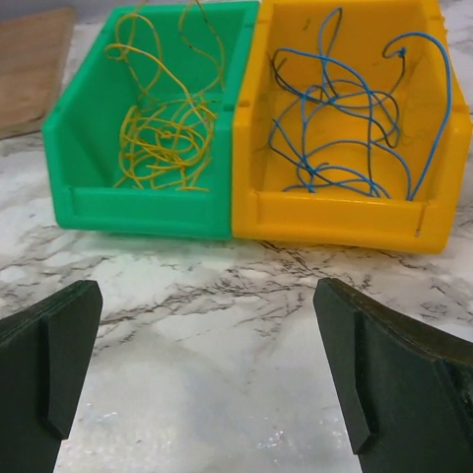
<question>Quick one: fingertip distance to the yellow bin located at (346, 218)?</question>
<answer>Around 10.7 centimeters, I'd say.</answer>
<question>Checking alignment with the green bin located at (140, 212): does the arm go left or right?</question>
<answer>I'm going with left.</answer>
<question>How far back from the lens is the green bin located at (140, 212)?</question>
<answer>I'd say 24.6 centimeters.</answer>
